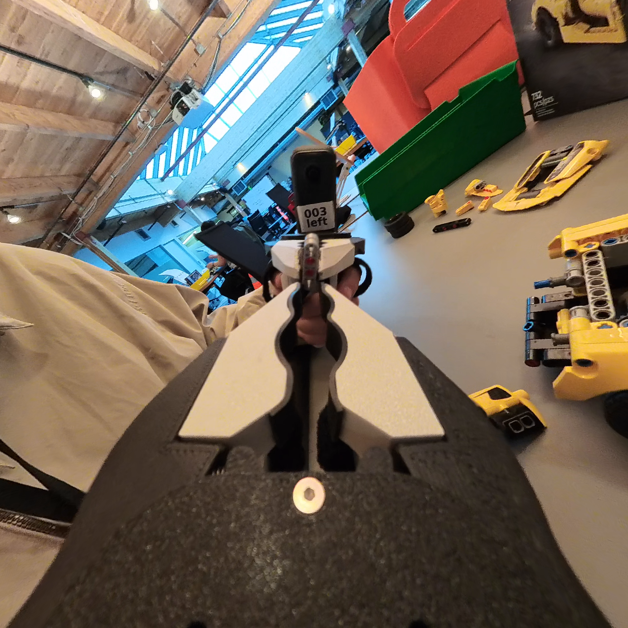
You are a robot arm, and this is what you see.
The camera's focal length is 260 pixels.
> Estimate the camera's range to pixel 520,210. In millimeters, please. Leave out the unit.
302
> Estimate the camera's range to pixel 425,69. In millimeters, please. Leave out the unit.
571
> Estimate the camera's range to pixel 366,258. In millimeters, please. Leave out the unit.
499
